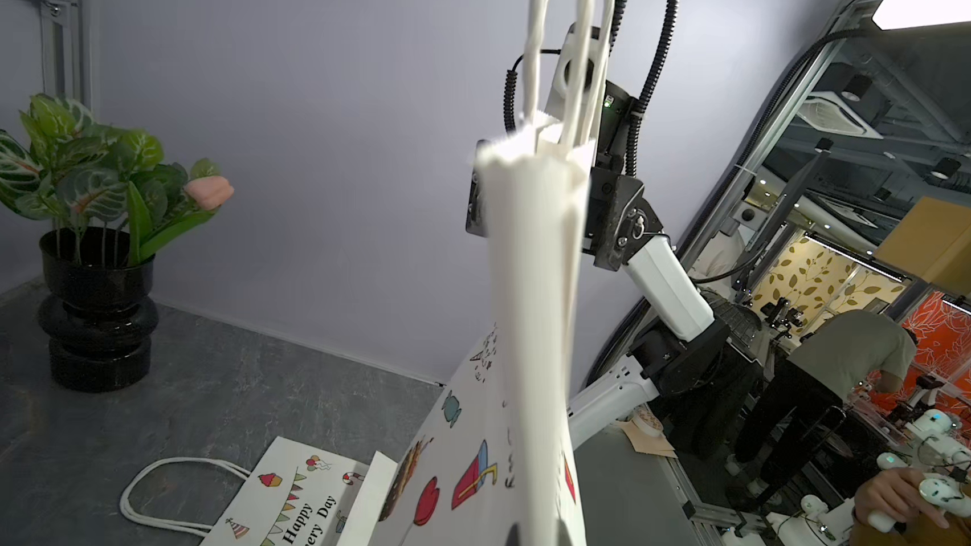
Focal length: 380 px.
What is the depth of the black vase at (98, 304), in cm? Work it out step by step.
Physical size ≈ 19.7 cm
Edge pixels: (98, 227), (98, 391)
Size in the image = 391 - 227 = 164 px
Depth = focal length × physical size / size in the image = 380 × 19.7 / 164 = 45.6 cm
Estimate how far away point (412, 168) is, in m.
0.652
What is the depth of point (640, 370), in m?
0.548
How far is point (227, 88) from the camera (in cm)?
56.4
